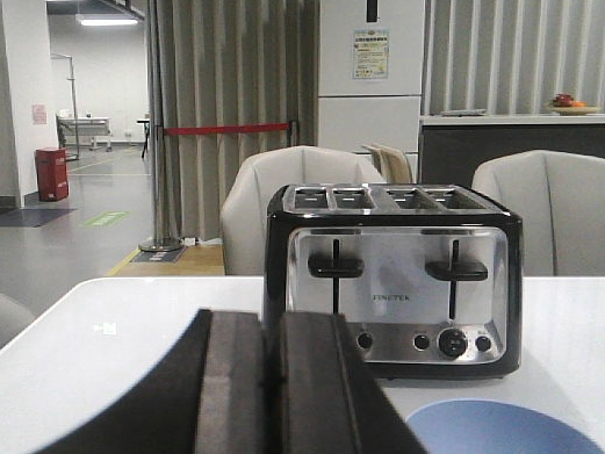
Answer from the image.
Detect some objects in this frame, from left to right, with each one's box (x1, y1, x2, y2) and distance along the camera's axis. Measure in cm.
beige chair: [221, 146, 386, 275]; 149.4 cm
silver black toaster: [262, 185, 521, 379]; 56.8 cm

